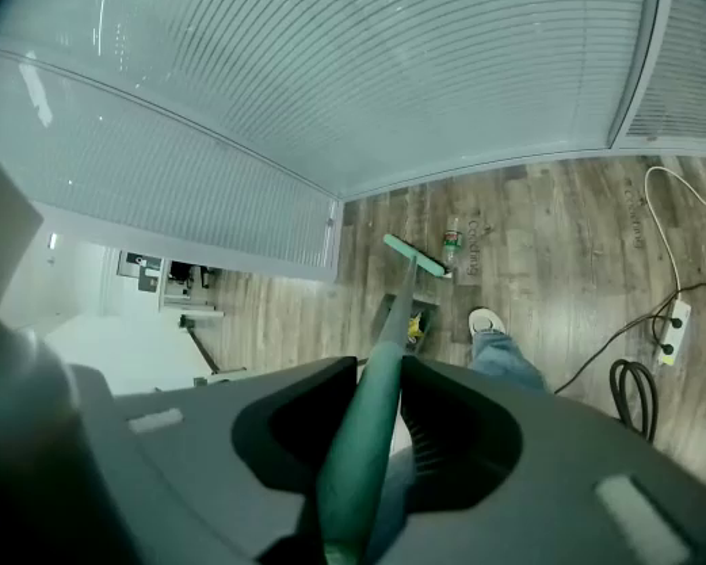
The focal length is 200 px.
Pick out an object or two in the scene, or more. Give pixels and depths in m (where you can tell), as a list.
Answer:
- dustpan (415,325): 0.747 m
- coiled cable (632,394)
- green broom handle (362,462)
- bottle (451,243): 0.648 m

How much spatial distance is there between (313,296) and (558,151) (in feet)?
4.39

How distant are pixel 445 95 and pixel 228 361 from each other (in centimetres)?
277.3

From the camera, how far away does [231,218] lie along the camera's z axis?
710 mm

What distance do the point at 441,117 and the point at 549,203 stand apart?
1.551 feet

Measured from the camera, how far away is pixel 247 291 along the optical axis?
187.5 cm

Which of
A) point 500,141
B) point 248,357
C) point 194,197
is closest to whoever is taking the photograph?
point 500,141

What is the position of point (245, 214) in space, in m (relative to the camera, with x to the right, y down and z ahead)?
(-0.429, -0.258, 0.751)

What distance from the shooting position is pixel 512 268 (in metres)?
0.56

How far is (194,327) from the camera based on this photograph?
370.7cm

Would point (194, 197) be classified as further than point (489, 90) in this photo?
Yes

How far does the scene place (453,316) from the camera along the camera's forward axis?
683mm

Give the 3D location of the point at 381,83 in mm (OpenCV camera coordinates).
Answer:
(58, -515, 387)

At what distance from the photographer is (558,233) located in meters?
0.46

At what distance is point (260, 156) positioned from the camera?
72.4cm

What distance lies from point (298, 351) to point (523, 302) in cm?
119.7

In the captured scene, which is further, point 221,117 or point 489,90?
point 221,117

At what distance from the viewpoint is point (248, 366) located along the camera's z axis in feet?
5.69
